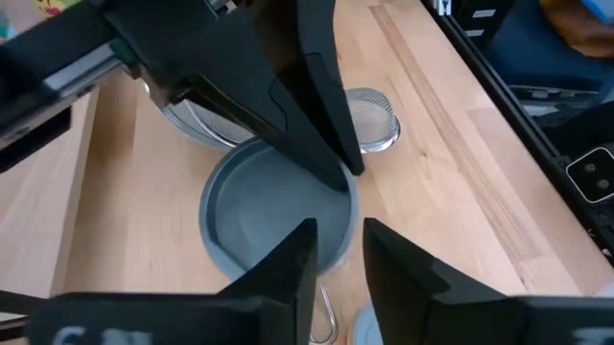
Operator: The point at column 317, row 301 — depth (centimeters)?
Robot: 24.9
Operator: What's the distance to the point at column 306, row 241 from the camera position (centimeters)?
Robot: 8.4
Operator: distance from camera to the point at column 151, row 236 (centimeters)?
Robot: 27.0
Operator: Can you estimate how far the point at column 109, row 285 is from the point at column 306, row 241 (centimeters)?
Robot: 23.9
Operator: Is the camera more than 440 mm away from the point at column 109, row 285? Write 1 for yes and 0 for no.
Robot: 0
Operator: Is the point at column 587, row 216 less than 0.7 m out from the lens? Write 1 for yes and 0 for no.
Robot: 1
